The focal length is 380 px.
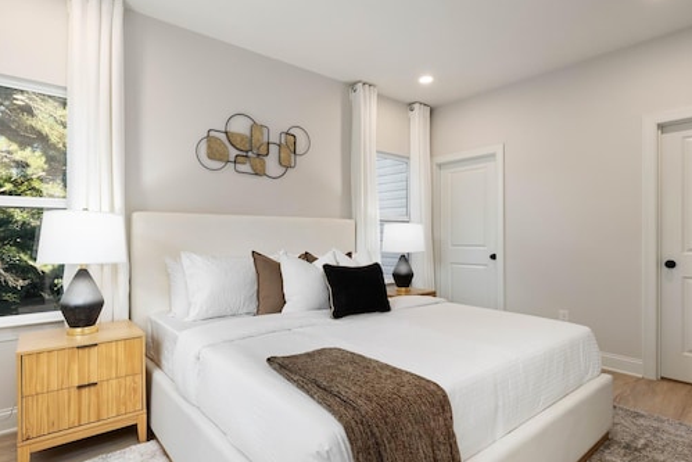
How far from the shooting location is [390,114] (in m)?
4.46

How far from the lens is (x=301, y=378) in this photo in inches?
50.4

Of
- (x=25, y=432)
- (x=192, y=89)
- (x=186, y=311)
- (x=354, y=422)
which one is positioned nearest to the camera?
(x=354, y=422)

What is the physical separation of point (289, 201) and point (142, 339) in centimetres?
182

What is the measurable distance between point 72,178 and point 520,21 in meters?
3.27

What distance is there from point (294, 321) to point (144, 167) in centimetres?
159

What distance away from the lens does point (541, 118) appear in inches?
155

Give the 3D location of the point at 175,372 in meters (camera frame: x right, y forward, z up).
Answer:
(-0.89, 1.90, -0.73)

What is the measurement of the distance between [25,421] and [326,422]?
1654mm

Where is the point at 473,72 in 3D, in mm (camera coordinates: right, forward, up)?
(1208, 3859, 1510)

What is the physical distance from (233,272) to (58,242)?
3.20ft

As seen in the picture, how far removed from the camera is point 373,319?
229cm

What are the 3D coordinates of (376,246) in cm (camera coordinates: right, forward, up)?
(30, 403, -17)

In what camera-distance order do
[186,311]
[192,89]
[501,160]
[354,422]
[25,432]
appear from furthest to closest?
[501,160], [192,89], [186,311], [25,432], [354,422]

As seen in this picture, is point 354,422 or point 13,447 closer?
point 354,422

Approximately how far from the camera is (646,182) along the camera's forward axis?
10.9 feet

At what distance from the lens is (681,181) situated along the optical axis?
3.23 m

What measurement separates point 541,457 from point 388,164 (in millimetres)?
3430

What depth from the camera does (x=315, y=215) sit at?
12.2 ft

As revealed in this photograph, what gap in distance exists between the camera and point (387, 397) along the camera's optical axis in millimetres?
1178

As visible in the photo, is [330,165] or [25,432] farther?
[330,165]

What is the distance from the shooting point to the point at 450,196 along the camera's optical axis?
4.67 m

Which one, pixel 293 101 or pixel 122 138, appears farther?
pixel 293 101
